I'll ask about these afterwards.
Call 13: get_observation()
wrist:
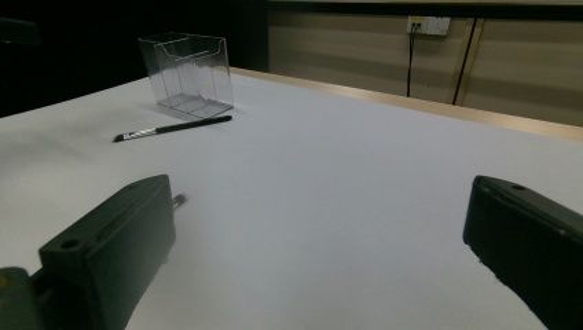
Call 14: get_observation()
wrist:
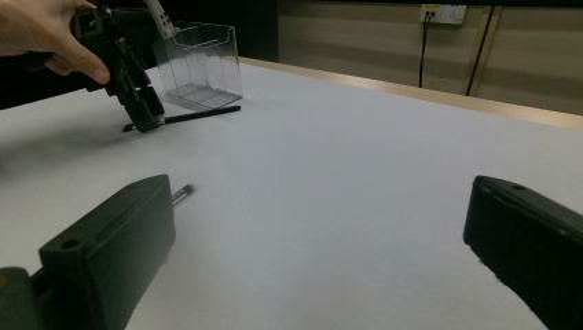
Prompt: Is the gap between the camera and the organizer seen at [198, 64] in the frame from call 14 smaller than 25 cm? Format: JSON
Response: {"result": false}

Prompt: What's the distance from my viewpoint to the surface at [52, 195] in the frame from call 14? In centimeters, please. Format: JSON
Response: {"result_cm": 27.6}

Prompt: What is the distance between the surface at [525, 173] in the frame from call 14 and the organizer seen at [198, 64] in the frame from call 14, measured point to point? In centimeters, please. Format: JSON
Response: {"result_cm": 38.2}

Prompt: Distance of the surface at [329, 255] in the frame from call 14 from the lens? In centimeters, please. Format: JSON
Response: {"result_cm": 20.7}

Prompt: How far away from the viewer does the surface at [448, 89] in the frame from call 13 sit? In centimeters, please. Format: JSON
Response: {"result_cm": 139.4}

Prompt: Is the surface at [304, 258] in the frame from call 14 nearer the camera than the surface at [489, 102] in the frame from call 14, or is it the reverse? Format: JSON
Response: {"result": "surface at [304, 258] in the frame from call 14"}

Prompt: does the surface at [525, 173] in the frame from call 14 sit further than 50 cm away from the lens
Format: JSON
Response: {"result": false}

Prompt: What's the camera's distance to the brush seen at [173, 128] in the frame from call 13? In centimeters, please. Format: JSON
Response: {"result_cm": 40.2}

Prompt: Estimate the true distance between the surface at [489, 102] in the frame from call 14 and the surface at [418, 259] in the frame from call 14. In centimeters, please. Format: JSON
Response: {"result_cm": 36.1}

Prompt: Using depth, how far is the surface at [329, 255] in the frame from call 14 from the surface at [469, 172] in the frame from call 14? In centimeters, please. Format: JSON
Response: {"result_cm": 16.4}

